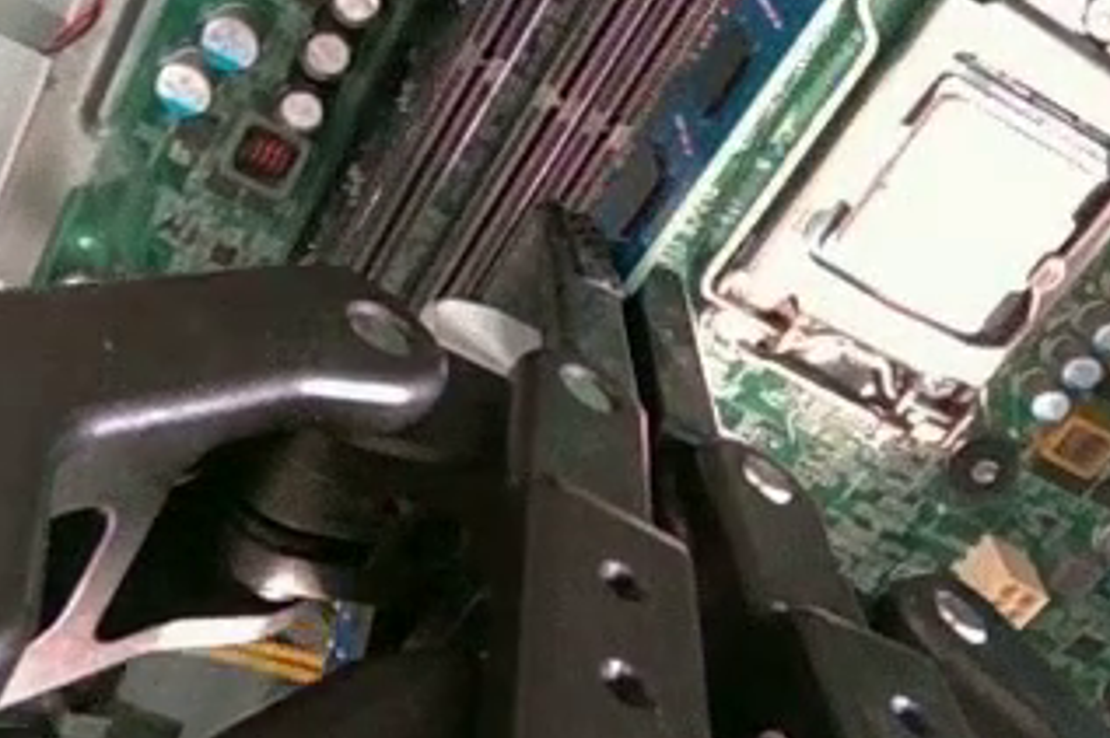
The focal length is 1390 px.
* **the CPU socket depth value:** 205 millimeters
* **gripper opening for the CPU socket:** 66 millimeters
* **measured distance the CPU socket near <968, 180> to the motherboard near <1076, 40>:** 24 millimeters
